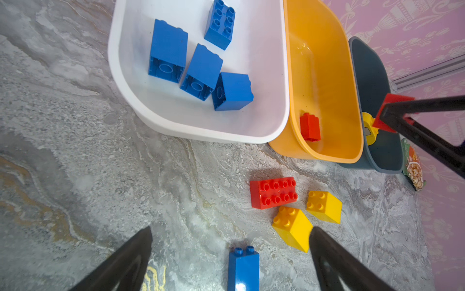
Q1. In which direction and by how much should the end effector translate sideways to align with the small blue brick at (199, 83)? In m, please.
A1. 0.031 to the left

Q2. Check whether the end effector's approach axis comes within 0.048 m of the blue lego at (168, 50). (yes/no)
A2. no

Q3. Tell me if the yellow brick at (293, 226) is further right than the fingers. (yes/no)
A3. yes

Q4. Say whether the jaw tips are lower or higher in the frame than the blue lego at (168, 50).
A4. lower

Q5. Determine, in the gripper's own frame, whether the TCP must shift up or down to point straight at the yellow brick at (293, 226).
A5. down

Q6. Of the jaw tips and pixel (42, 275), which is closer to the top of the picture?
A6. the jaw tips

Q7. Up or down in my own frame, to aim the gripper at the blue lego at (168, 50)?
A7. up

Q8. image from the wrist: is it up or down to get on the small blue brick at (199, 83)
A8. up

